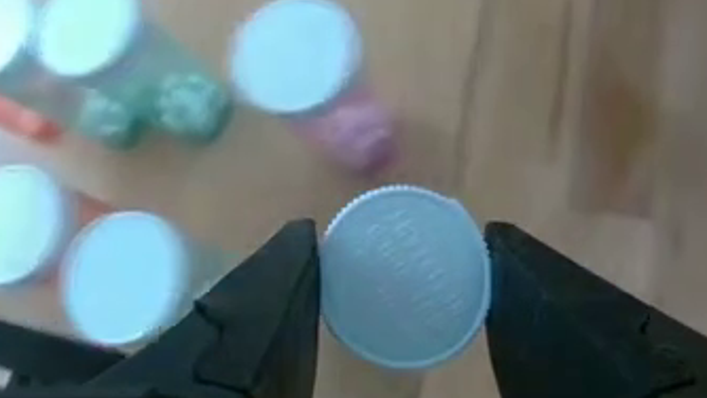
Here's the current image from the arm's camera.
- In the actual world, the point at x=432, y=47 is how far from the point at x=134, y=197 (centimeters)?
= 9.9
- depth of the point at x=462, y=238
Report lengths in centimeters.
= 10.2
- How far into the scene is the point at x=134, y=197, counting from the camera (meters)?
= 0.206
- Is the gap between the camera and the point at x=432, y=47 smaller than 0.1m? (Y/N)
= N
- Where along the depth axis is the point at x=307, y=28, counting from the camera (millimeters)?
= 136
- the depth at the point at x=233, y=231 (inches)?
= 7.7
